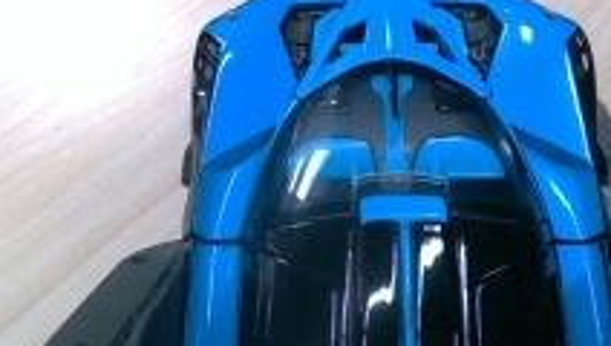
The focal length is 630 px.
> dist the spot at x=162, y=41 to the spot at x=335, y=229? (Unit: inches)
8
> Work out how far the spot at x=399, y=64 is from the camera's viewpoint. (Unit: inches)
4
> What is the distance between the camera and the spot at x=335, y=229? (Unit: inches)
3
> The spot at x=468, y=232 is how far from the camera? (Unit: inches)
3
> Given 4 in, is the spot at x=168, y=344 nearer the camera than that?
Yes.
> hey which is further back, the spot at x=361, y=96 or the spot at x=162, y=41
spot at x=162, y=41
